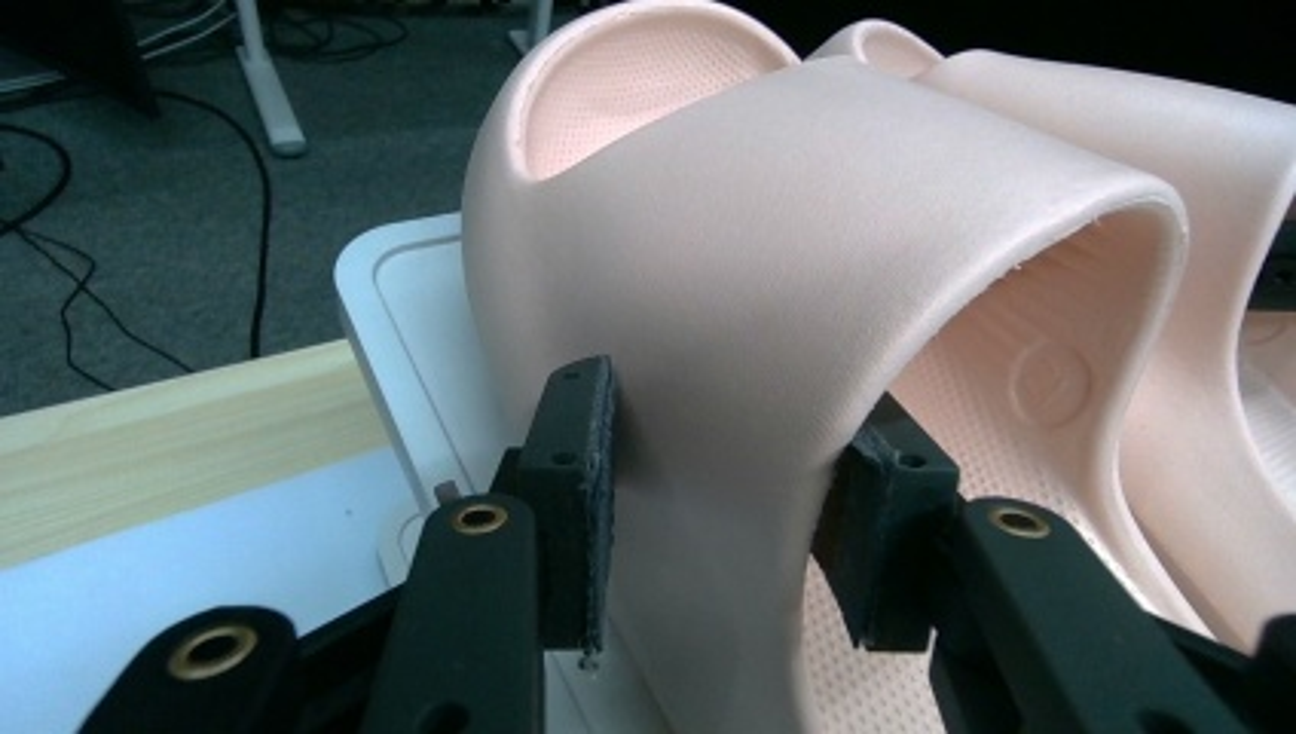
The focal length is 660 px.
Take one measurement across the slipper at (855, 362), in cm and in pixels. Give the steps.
Actual size ≈ 14.3 cm
Opposite edges: (495, 375), (1148, 353)
Apparent size = √((1148 − 495)² + (375 − 353)²) = 653 px
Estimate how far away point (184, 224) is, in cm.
126.5
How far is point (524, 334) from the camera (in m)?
0.15
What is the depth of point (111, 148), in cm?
134.7
